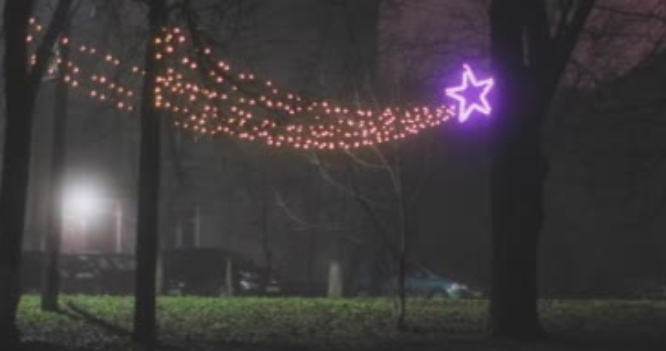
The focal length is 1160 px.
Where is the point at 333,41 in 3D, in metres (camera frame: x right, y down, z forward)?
(0.02, -2.69, 23.24)

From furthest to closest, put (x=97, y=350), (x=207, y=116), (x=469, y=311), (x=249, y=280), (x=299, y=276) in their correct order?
(x=299, y=276), (x=249, y=280), (x=469, y=311), (x=207, y=116), (x=97, y=350)

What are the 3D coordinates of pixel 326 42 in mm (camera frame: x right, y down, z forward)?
(-126, -2661, 23309)

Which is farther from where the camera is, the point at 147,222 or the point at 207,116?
the point at 207,116

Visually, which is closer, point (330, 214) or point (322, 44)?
point (322, 44)

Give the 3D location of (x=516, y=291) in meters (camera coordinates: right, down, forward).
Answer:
(2.87, 1.82, 17.99)

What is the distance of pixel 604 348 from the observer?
16.6 m

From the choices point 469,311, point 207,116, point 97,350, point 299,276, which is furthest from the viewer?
point 299,276

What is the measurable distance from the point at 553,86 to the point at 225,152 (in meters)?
30.3

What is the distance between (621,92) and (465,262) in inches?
833

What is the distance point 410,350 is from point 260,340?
262 centimetres

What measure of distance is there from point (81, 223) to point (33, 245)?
88.5 inches

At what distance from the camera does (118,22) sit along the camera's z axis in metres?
18.2

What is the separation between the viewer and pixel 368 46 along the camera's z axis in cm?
2213

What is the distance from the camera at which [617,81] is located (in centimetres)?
2688

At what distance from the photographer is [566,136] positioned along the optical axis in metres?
42.5

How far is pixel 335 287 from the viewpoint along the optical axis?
35.1 m

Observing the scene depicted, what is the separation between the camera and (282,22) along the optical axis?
1691 inches

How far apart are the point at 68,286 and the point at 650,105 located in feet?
68.7

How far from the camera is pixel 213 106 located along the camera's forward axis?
1903 centimetres

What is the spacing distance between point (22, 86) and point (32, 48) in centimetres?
553

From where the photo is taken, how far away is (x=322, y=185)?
4455 cm

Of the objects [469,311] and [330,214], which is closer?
[469,311]
